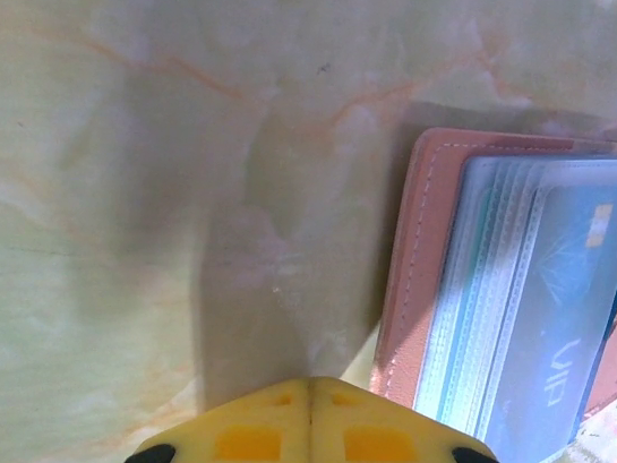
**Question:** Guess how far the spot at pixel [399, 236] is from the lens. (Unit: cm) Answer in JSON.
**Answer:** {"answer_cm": 9.0}

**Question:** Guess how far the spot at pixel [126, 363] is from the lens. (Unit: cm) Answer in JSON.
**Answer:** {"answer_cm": 6.9}

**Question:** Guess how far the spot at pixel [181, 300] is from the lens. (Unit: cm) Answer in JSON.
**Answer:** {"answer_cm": 7.1}

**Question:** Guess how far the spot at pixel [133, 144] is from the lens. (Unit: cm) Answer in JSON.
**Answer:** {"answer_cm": 6.0}

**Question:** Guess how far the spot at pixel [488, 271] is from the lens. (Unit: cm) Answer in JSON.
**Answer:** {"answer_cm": 9.8}

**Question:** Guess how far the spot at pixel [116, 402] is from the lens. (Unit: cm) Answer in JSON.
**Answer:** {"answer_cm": 7.0}

